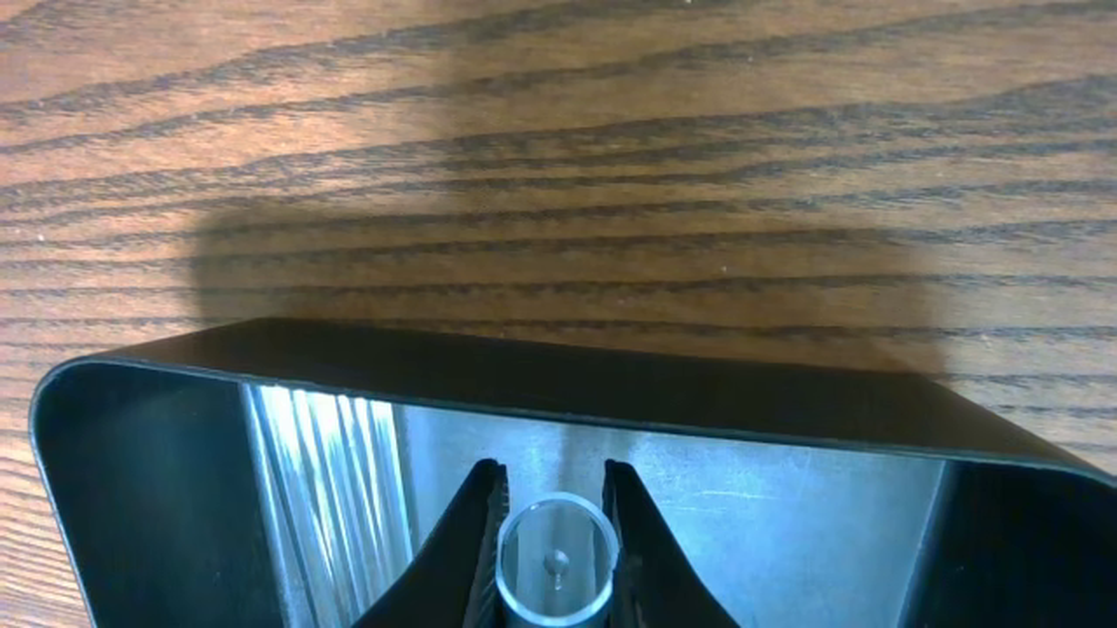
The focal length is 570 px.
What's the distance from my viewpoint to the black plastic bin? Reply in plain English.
The black plastic bin sits about 13 cm away.
